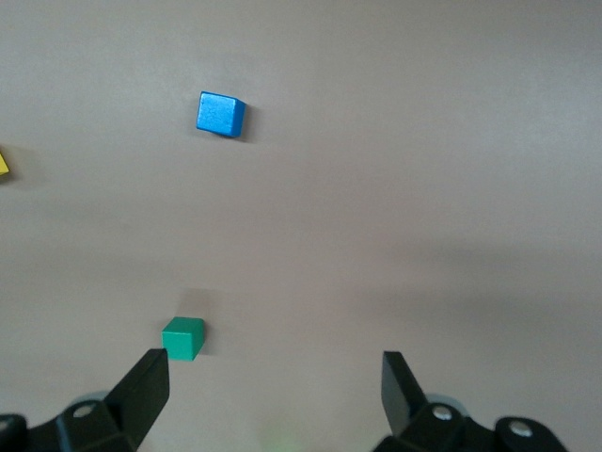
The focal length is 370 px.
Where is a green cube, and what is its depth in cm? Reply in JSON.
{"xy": [182, 334], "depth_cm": 55.7}
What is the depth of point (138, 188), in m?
0.563
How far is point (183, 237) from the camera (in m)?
0.576
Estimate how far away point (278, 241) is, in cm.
56.7
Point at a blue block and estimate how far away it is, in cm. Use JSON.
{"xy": [220, 112], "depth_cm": 47.9}
